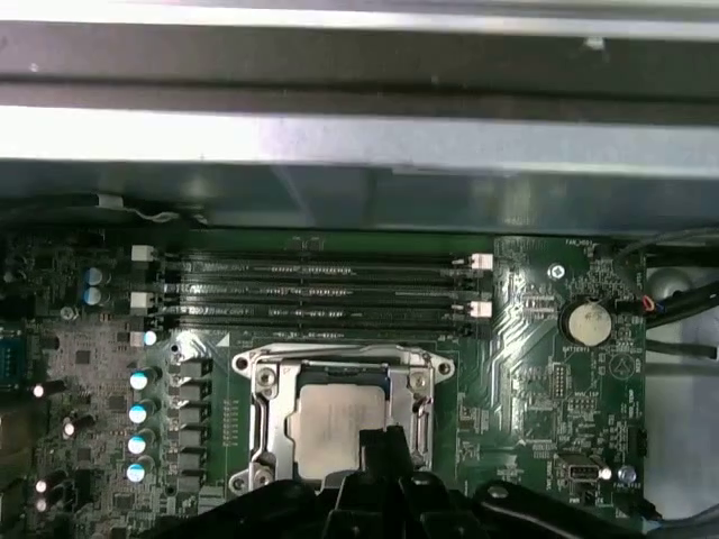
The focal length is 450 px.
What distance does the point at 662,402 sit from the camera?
223 millimetres

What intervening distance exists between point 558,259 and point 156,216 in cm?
18.1

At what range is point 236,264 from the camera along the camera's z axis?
0.678 feet

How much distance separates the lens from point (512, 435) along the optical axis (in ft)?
0.682

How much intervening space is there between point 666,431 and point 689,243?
96mm

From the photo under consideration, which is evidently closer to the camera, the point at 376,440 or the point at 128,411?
the point at 376,440

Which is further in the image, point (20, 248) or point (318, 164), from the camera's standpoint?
point (20, 248)

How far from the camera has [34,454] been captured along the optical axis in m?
0.205

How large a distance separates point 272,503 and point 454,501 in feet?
0.138

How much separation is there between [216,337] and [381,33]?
0.174m

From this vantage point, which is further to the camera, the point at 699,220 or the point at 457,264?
the point at 457,264

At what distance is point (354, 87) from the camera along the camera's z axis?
0.059 m

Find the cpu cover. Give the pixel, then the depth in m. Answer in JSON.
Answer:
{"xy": [426, 387], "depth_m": 0.202}

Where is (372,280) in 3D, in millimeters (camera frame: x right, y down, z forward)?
(7, 3, 207)

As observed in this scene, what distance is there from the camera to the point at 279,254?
0.679 ft

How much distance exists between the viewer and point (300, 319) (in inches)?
8.13

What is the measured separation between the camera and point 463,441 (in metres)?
0.207

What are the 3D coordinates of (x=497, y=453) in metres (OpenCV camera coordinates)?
(0.065, 0.084, 0.207)
